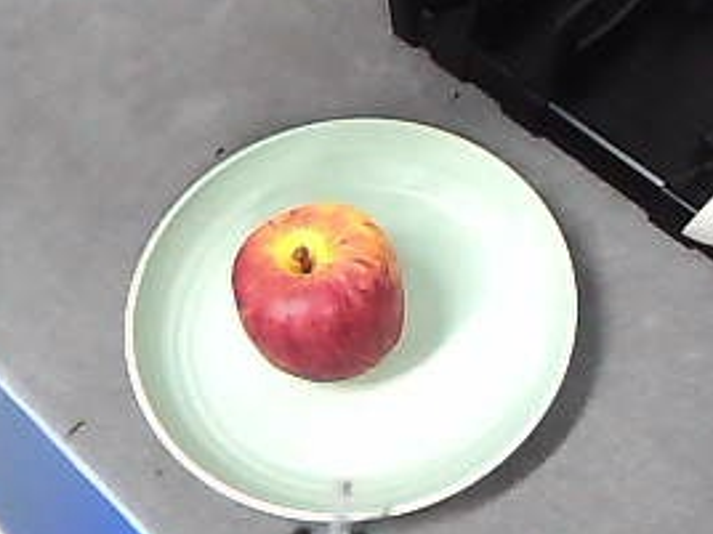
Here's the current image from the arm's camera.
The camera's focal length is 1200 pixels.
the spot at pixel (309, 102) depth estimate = 61.3 centimeters
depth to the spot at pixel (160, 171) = 60.0 centimeters
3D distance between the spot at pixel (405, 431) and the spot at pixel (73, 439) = 15.0 centimeters
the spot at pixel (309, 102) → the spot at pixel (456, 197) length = 10.1 centimeters
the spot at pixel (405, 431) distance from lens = 51.4 centimeters
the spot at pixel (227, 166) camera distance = 56.7 centimeters
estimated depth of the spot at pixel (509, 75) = 57.5 centimeters
